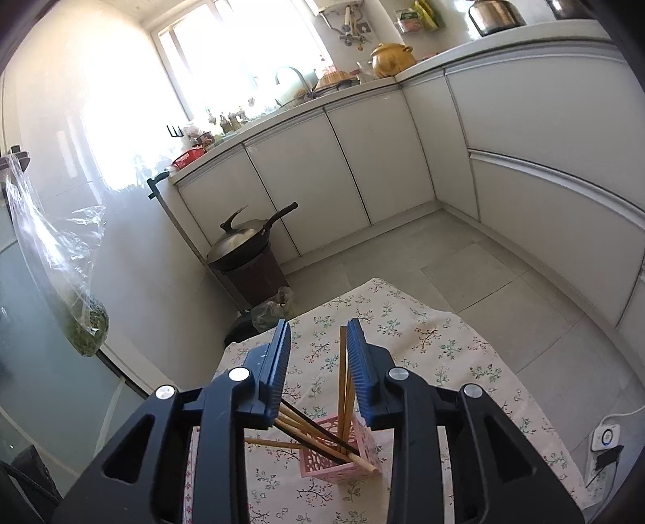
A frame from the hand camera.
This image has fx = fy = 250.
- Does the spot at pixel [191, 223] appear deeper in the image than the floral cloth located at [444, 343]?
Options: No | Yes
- Yes
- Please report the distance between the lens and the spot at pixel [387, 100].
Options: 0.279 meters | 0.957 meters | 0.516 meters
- 0.957 meters
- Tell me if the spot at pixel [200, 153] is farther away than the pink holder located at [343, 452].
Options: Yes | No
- Yes
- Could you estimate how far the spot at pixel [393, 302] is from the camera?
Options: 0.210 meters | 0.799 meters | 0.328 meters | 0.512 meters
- 0.512 meters
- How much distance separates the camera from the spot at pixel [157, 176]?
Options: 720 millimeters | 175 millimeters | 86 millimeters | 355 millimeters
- 720 millimeters
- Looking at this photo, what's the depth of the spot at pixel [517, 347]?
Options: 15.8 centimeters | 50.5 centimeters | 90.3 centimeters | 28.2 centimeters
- 50.5 centimeters
